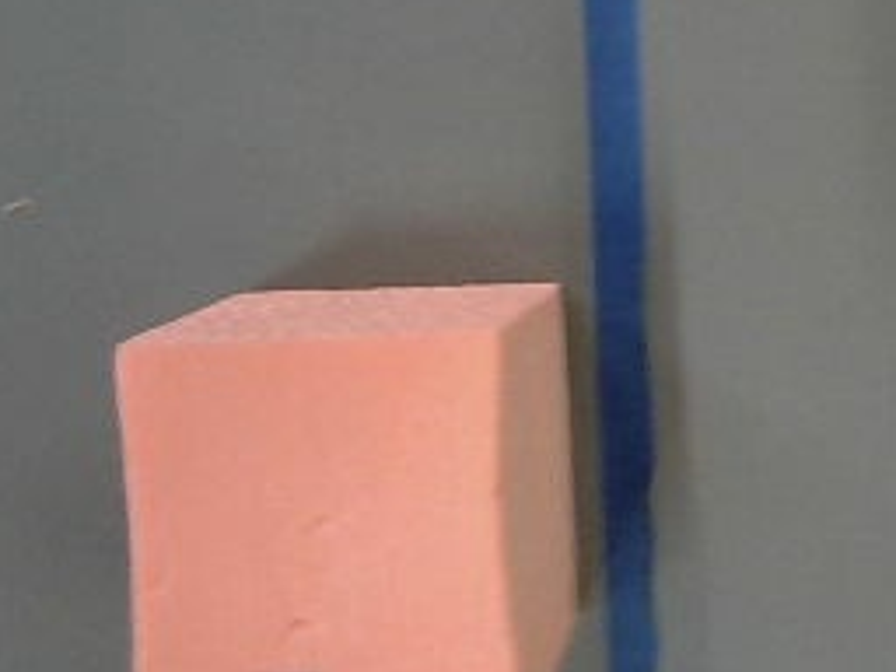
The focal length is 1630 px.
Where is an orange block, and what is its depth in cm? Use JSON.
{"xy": [348, 460], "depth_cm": 23.7}
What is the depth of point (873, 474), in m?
0.29
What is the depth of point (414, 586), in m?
0.24
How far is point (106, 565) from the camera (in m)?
0.30
